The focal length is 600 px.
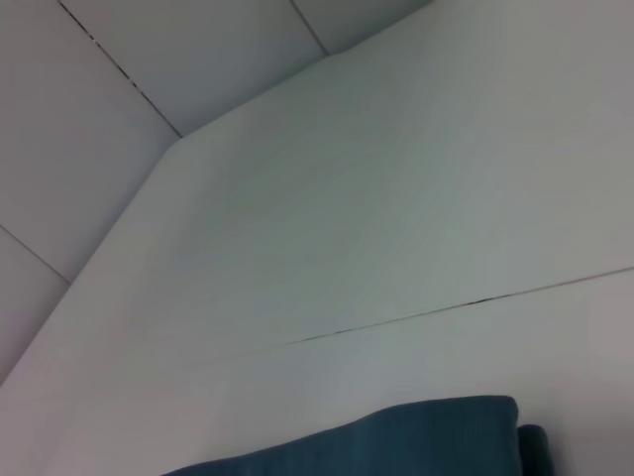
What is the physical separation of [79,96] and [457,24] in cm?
65.7

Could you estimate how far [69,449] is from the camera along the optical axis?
585 millimetres

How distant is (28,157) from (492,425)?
2.881ft

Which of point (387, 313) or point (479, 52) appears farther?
point (479, 52)

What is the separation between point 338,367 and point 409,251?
0.11m

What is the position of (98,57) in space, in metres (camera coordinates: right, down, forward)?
(-0.398, -0.325, 1.076)

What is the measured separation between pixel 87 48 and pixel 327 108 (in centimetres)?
52.3

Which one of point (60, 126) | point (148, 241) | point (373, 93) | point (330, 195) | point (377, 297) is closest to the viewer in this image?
point (377, 297)

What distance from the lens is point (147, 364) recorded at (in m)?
0.60

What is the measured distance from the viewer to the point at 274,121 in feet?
2.93

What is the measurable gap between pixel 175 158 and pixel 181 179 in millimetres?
132

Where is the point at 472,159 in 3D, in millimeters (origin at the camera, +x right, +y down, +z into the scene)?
(125, -67, 503)

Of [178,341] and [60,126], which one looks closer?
[178,341]

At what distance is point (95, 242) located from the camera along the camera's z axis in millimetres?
1020

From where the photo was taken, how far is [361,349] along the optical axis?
422mm

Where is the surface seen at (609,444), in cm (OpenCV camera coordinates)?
(13.0, 9.3, 27.4)

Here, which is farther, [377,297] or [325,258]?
[325,258]

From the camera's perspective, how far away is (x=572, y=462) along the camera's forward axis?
279 millimetres

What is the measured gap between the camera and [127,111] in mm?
1111

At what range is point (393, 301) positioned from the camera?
43.6 centimetres

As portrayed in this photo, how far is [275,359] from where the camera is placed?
1.559 feet

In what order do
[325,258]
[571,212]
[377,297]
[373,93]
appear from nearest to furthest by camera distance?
[571,212]
[377,297]
[325,258]
[373,93]

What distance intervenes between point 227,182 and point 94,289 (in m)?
0.25
